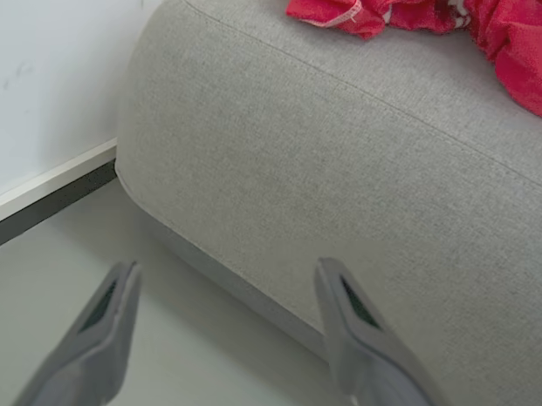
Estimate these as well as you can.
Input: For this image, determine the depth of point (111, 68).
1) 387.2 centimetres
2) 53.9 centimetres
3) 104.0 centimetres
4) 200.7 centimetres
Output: 2)
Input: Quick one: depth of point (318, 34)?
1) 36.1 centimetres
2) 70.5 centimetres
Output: 1)
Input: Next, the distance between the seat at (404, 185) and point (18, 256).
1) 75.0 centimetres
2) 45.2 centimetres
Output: 2)
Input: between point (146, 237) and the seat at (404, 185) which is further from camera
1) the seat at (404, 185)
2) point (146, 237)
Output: 2)
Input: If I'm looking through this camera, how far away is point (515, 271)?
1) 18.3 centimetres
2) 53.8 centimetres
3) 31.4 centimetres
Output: 3)
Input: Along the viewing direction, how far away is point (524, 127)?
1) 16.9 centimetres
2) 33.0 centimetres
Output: 2)
